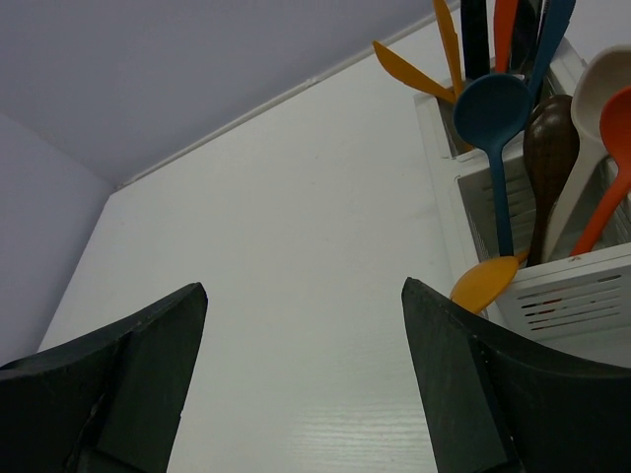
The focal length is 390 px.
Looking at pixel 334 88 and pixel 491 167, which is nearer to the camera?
pixel 491 167

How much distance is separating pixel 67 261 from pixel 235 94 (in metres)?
0.540

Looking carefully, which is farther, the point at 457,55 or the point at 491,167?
the point at 457,55

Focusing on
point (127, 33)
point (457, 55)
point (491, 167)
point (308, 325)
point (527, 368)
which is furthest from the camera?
point (127, 33)

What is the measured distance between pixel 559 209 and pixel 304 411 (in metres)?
0.275

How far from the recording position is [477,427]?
8.1 centimetres

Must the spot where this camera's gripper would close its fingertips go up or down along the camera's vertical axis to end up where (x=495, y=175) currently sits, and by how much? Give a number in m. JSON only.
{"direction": "up", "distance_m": 0.057}

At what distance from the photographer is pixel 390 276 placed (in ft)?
1.285

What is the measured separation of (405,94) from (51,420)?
541mm

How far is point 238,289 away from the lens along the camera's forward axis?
0.509 metres

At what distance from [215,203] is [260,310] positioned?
26.0cm

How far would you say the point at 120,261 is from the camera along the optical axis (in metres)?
0.737

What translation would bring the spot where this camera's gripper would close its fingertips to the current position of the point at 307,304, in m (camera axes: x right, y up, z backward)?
(-0.006, -0.053, -0.283)

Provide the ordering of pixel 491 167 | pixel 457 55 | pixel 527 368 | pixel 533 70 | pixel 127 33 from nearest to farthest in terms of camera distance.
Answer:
pixel 527 368, pixel 491 167, pixel 533 70, pixel 457 55, pixel 127 33

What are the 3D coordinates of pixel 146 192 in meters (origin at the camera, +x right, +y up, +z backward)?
(-0.370, 0.101, -0.839)

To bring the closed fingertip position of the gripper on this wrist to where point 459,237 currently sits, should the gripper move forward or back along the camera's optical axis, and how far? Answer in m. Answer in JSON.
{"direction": "forward", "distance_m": 0.072}

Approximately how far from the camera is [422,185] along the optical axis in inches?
16.90

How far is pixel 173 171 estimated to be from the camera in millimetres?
816

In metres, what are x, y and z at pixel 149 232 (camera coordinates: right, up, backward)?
(-0.318, 0.014, -0.735)

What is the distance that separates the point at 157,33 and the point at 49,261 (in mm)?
540

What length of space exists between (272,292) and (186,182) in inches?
15.27

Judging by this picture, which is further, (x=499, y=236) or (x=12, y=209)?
(x=12, y=209)

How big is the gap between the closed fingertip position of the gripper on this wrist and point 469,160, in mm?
159

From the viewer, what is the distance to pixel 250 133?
71.5 cm

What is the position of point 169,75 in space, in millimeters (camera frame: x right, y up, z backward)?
(-291, 321, -758)

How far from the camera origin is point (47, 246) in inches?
33.56

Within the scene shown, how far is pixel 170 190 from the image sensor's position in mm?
779
